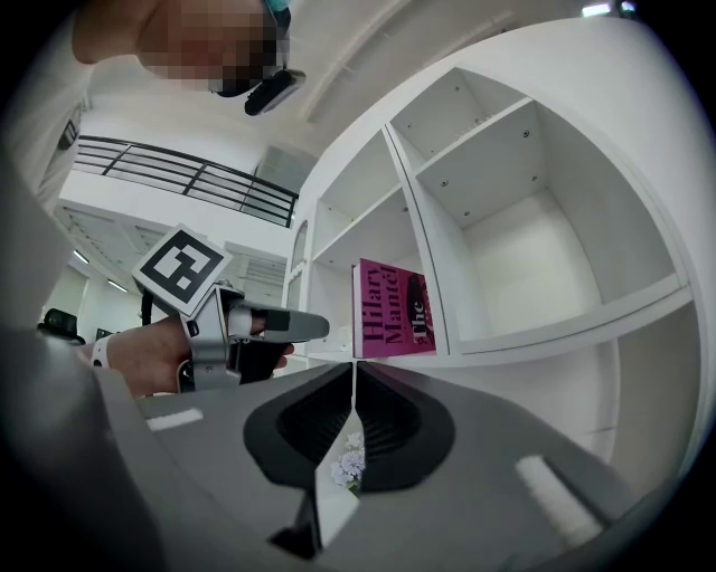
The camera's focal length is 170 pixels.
nearest pick (pixel (450,320), the magenta book located at (392,311))	Pixel (450,320)
pixel (309,249) z distance from camera	593 millimetres
lens-to-pixel (440,246) distance	228 millimetres
pixel (469,151) camera depth	220 millimetres
depth to pixel (442,158)	242 millimetres
